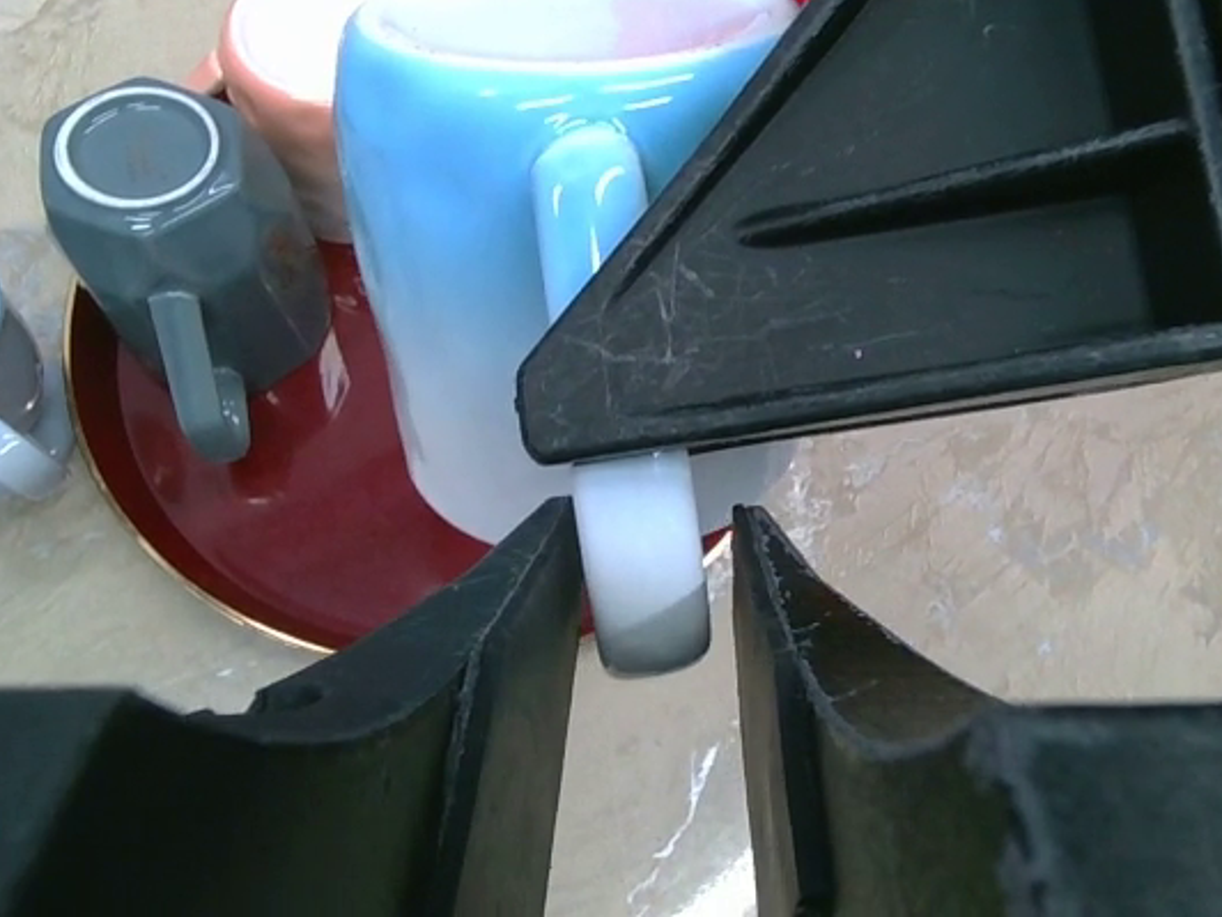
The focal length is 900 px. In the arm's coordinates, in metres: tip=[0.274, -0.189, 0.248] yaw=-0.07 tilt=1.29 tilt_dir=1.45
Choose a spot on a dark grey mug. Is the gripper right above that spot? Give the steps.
Dark grey mug: at (173, 210)
Going straight down, the gripper lands at: (656, 520)
Offset right in the image ≈ -0.138 m
Offset up in the image ≈ 0.125 m
Image right, in the arm's axes = (cos(yaw), sin(yaw)) = (cos(-0.07), sin(-0.07)) = (0.998, -0.070)
Image up, in the arm's axes = (-sin(yaw), cos(yaw)) = (0.070, 0.998)
Move = offset right · image right + offset up · image up = -0.138 · (0.998, -0.070) + 0.125 · (0.070, 0.998) = (-0.129, 0.134) m
Target = tip + move = (0.274, -0.189) + (-0.129, 0.134) = (0.145, -0.055) m
Distance to move = √((-0.129)² + 0.134²) = 0.186 m
Lined up (within 0.02 m)? 0.186 ≥ 0.02, so no
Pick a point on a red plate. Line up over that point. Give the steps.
Red plate: at (311, 538)
Going straight down, the gripper lands at: (656, 520)
Offset right in the image ≈ -0.106 m
Offset up in the image ≈ 0.052 m (measured in the arm's xy plane; from this camera angle, the point appears below the landing spot)
Image right, in the arm's axes = (cos(yaw), sin(yaw)) = (cos(-0.07), sin(-0.07)) = (0.998, -0.070)
Image up, in the arm's axes = (-sin(yaw), cos(yaw)) = (0.070, 0.998)
Move = offset right · image right + offset up · image up = -0.106 · (0.998, -0.070) + 0.052 · (0.070, 0.998) = (-0.102, 0.059) m
Target = tip + move = (0.274, -0.189) + (-0.102, 0.059) = (0.172, -0.130) m
Distance to move = √((-0.102)² + 0.059²) = 0.118 m
Lined up before moving (within 0.02 m)? 0.118 ≥ 0.02, so no
